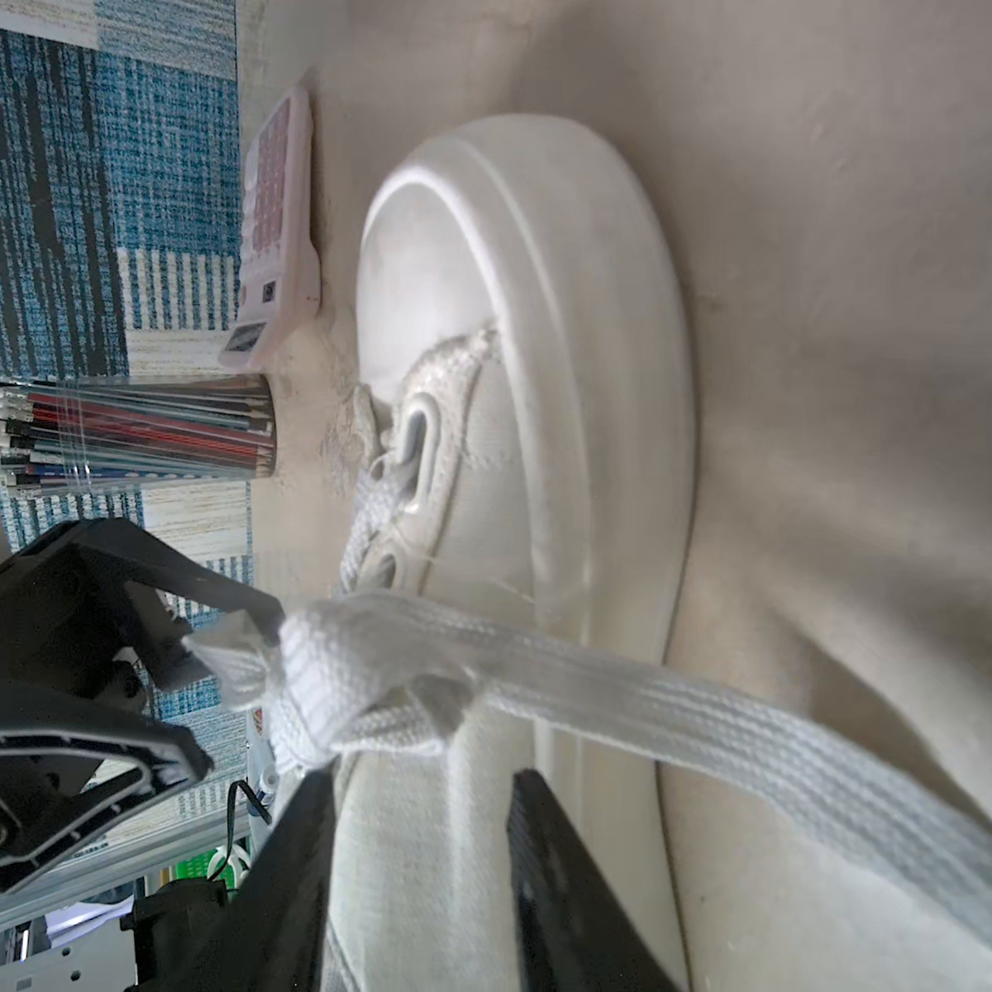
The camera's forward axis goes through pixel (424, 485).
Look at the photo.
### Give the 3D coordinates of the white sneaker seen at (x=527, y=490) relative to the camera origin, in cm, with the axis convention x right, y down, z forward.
(2.0, 0.0, 10.7)

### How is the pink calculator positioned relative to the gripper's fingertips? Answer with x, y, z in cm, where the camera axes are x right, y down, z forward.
(-7.8, -16.6, 21.5)

